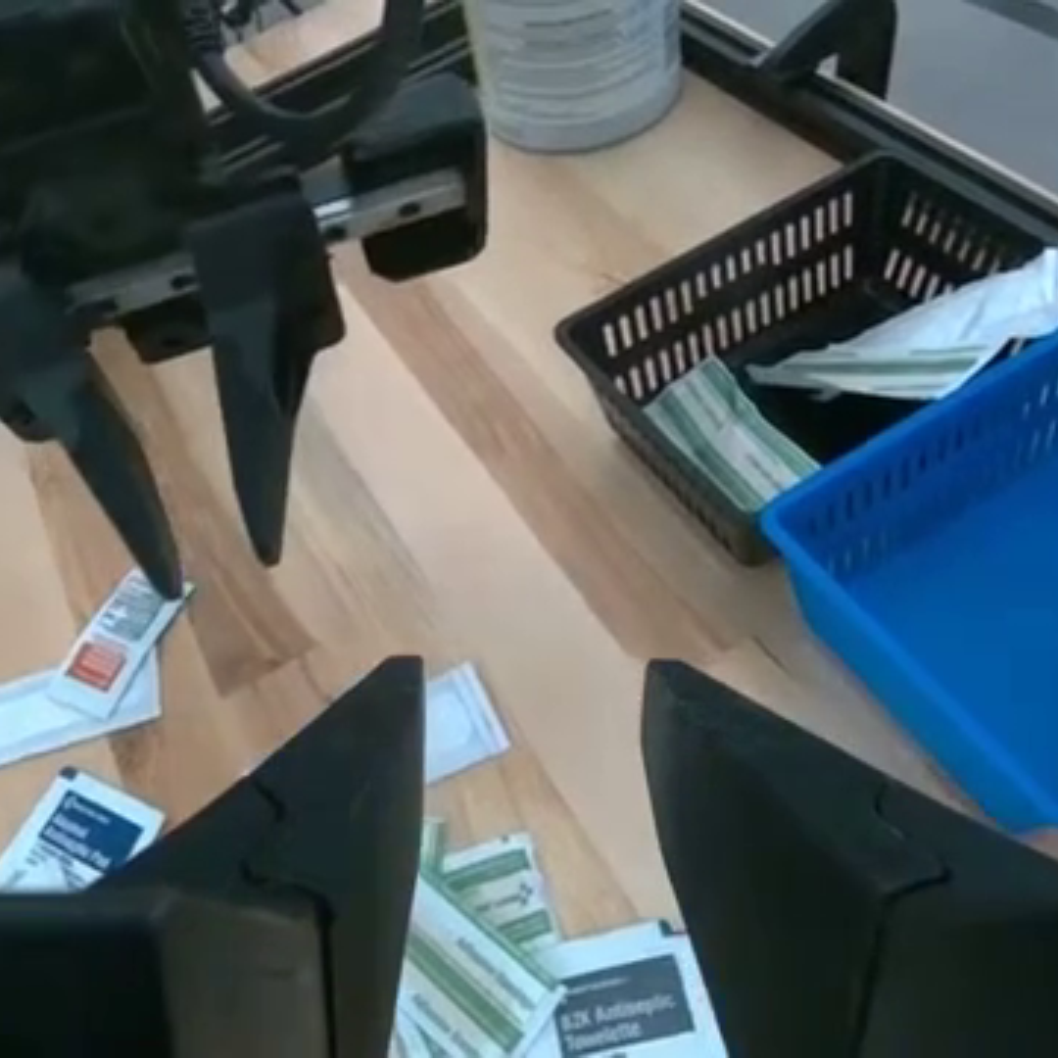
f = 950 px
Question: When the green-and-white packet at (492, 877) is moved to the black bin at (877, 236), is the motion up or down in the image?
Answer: Up

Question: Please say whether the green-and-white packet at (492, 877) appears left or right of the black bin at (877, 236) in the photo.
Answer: Left

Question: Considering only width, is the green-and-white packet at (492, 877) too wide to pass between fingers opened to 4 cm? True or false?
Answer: False

